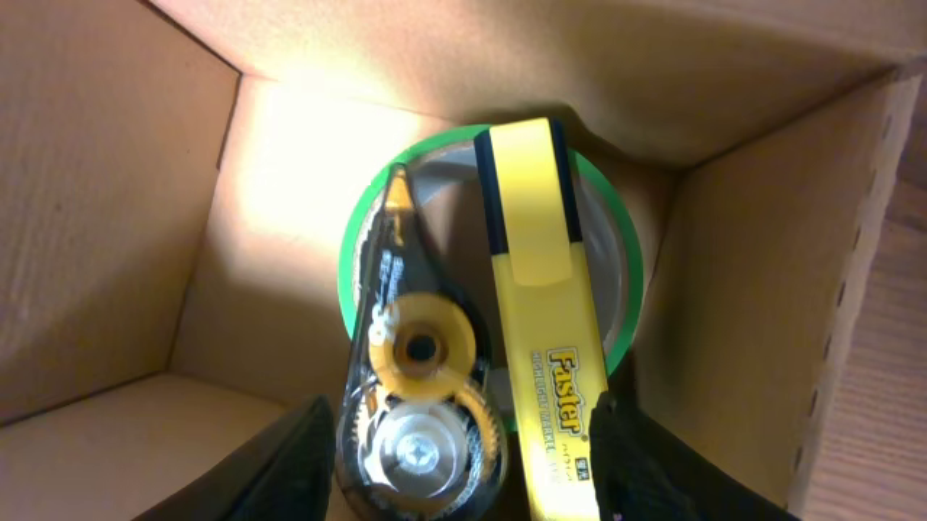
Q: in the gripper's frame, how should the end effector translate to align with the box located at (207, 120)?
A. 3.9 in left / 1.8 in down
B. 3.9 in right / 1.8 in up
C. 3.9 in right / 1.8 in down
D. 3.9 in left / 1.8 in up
D
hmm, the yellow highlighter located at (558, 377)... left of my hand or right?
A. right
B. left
A
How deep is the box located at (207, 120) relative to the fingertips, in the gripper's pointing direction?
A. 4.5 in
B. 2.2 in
A
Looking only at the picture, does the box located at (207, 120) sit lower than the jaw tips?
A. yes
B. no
B
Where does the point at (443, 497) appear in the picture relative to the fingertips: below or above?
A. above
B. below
B
